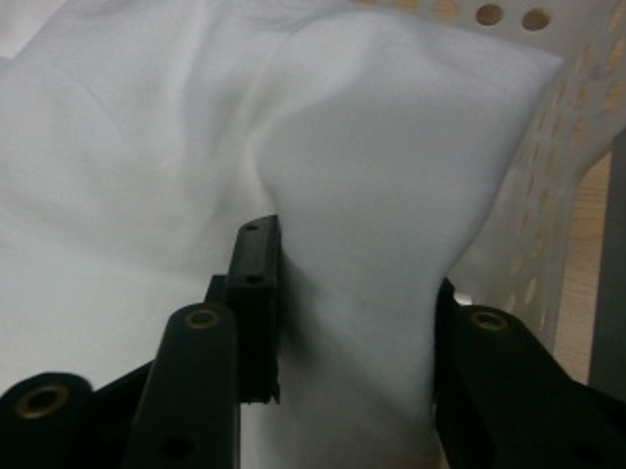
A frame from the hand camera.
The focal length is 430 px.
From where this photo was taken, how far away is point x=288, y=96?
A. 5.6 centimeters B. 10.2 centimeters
B.
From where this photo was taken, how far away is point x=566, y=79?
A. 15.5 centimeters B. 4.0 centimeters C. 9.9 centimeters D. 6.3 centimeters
A.
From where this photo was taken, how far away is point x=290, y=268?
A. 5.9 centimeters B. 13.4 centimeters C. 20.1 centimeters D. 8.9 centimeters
D.
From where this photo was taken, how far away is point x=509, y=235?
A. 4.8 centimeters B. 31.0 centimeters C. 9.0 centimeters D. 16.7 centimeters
D.
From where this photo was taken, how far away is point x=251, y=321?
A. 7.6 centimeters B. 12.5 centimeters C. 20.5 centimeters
A.
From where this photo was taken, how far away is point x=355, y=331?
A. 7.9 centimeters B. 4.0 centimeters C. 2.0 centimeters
A.
